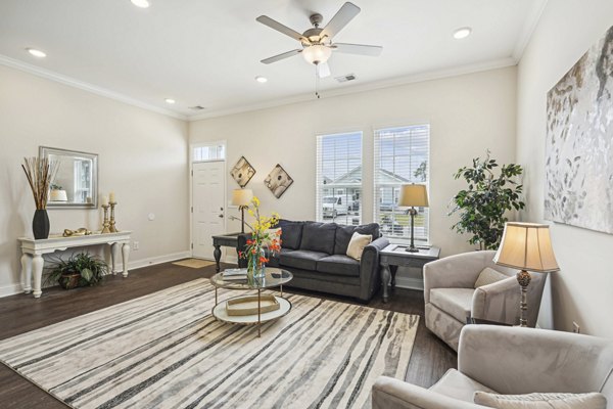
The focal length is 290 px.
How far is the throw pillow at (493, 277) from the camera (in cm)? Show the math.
Endpoints: (474, 286), (507, 275)
Real size ≈ 31.0 cm
Size in the image = sqrt((507 - 474)^2 + (286 - 275)^2) = 35 px
Depth = focal length * real size / size in the image = 290 * 31.0 / 35 = 256.9 cm
